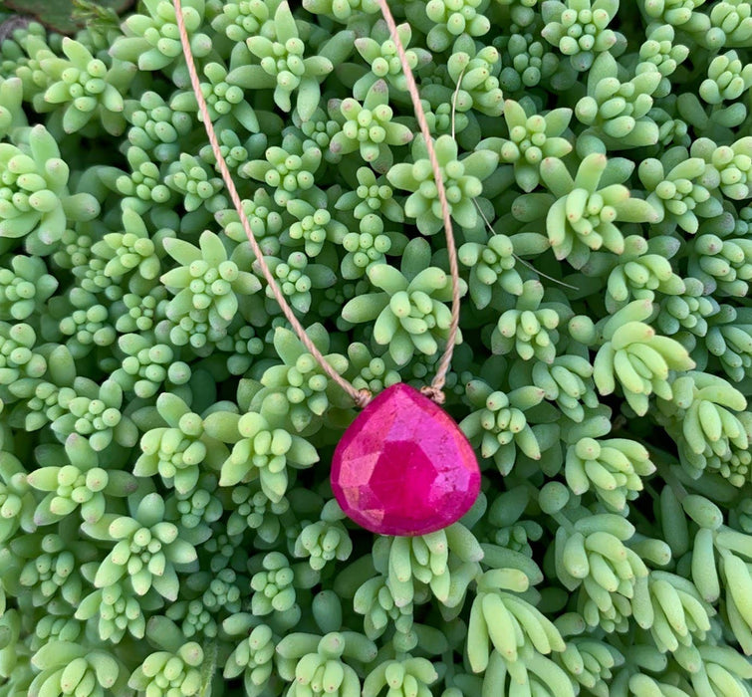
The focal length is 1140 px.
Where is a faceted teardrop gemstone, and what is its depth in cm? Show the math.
Location: (404, 466)
Edges: (369, 404), (440, 528)
Size in the image = sqrt((440 - 369)^2 + (528 - 404)^2) = 143 px
Actual size: about 1.5 cm
Distance from the camera = focal length * actual size / size in the image = 1140 * 1.5 / 143 = 12.0 cm
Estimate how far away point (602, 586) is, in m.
0.122
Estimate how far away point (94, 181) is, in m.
0.139
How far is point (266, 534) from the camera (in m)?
0.128
